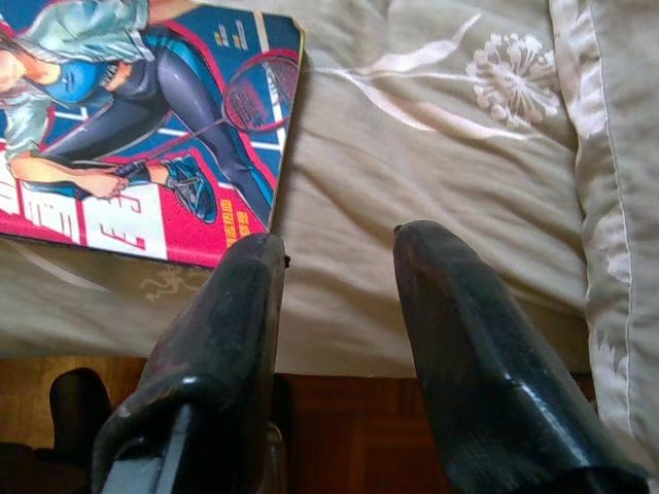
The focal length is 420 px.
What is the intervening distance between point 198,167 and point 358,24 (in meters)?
0.134

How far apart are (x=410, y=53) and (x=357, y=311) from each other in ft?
0.531

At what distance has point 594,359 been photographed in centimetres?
22.1

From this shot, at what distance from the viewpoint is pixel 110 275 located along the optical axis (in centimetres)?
23.3

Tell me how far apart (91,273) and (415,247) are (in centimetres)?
21.1

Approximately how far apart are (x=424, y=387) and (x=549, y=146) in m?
0.216

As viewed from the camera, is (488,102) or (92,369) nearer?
(488,102)

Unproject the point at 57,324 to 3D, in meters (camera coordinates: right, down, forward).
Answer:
(-0.155, 0.047, 0.238)

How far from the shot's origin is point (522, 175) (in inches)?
9.53

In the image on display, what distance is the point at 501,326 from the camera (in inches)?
2.34

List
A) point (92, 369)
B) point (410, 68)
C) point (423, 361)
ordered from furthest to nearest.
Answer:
point (92, 369) → point (410, 68) → point (423, 361)

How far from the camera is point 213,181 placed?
227mm

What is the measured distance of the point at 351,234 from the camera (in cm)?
23.6

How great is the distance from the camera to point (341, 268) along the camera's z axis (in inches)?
9.30

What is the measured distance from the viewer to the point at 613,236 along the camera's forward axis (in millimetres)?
210

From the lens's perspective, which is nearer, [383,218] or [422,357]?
[422,357]

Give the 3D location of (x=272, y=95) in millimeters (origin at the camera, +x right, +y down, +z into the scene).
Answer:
(-30, -85, 233)

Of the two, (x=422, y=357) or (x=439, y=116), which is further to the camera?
(x=439, y=116)

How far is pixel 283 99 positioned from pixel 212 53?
0.048m

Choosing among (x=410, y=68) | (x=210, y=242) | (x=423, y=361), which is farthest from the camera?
(x=410, y=68)

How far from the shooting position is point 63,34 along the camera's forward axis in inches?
9.14

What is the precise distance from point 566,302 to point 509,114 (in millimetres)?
116

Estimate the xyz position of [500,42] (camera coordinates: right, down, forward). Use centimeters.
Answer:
(10.9, -12.4, 25.1)
